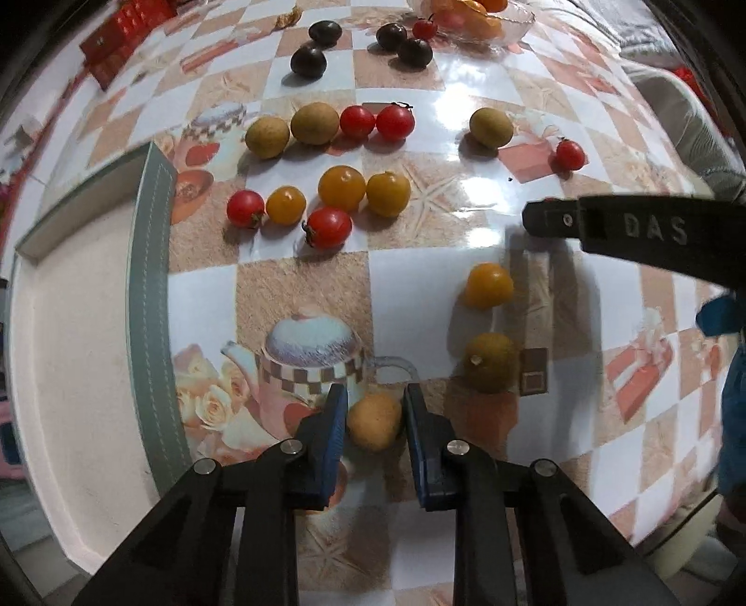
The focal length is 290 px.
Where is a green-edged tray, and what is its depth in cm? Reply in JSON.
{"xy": [148, 289], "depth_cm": 10.7}
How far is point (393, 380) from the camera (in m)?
0.131
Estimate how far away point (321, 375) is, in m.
0.129
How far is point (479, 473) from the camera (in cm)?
6.4
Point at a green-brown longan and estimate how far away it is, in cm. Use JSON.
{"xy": [490, 362], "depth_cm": 11.3}
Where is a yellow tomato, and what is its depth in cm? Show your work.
Pixel: (488, 285)
Opposite edges: (485, 311), (493, 262)
Apparent size = sqrt((493 - 485)^2 + (311 - 262)^2) = 50 px
Physical size: about 2.2 cm
Depth = focal length * physical size / apparent size = 290 * 2.2 / 50 = 12.8 cm
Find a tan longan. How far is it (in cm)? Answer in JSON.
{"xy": [374, 421], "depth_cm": 11.0}
